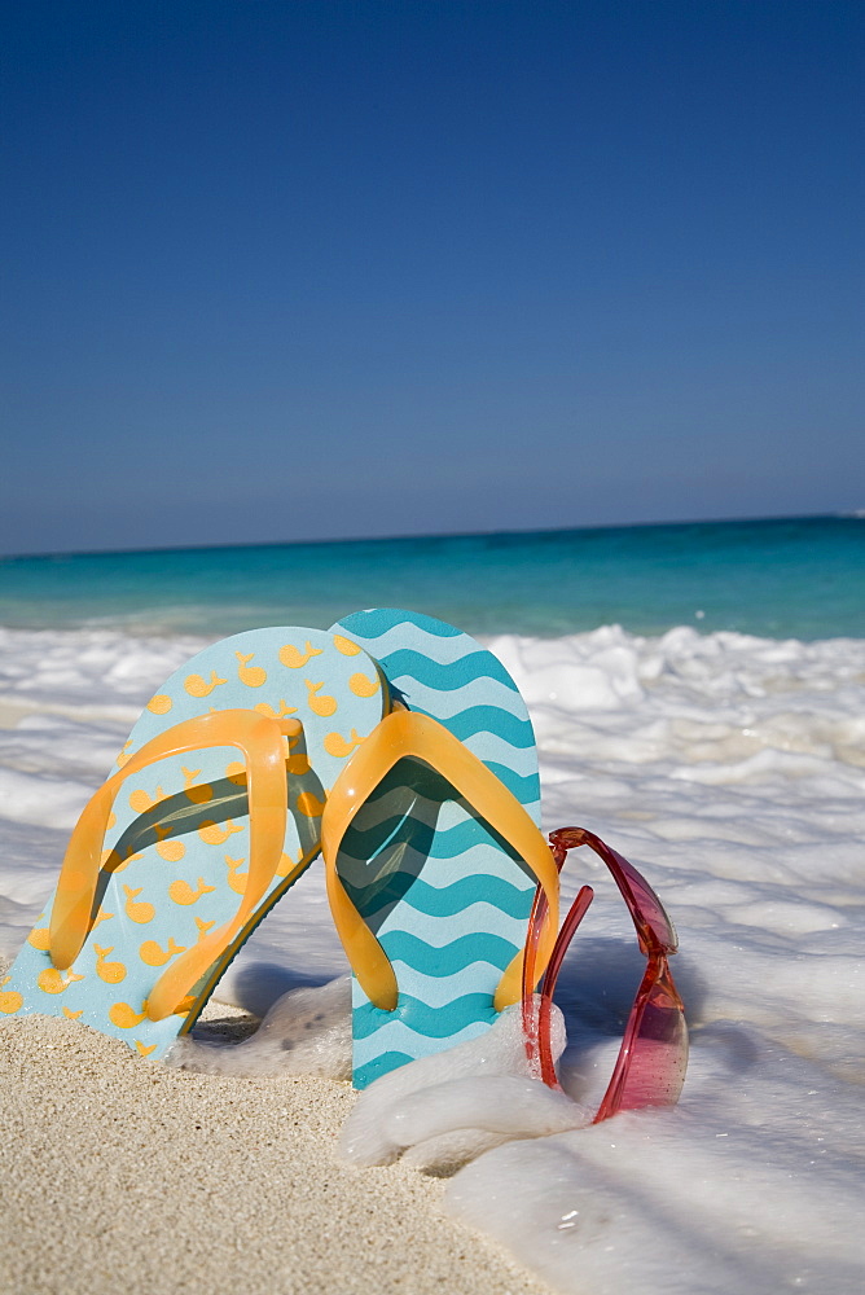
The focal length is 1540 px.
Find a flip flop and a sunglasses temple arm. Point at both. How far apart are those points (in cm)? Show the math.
Flip flop: pixel (435, 847), depth ≈ 73.8 cm
Sunglasses temple arm: pixel (550, 982), depth ≈ 68.3 cm
Difference in the image plane ≈ 7.3 cm
Depth difference = 73.8 − 68.3 = 5.5 cm
Total distance = √(difference in the image plane² + depth difference²) = √(7.3² + 5.5²) = 9.1 cm
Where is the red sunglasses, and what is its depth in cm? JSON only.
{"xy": [650, 1004], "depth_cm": 66.4}
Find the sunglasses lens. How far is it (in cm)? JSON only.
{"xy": [650, 1048], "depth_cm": 66.6}
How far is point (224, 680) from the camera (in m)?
0.75
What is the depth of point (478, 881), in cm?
73.3
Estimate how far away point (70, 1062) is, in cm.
67.7
